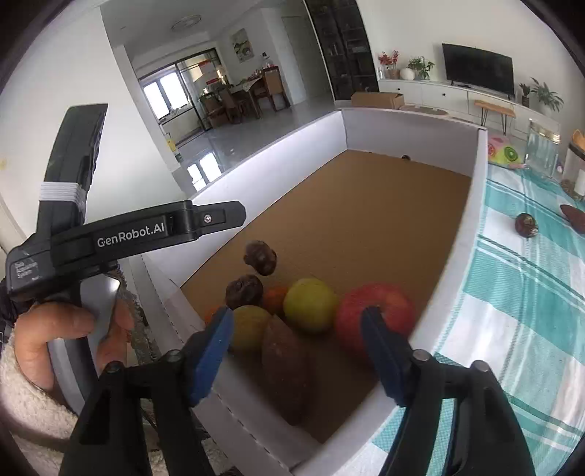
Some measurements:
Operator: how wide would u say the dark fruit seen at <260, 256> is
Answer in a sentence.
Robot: The width across the dark fruit seen at <260, 256> works out to 2.7 cm.
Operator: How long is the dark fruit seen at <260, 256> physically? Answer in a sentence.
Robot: End to end, the dark fruit seen at <260, 256> spans about 3.9 cm.
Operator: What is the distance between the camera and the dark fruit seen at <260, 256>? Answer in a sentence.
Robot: Along the camera's viewing axis, the dark fruit seen at <260, 256> is 23.0 cm out.
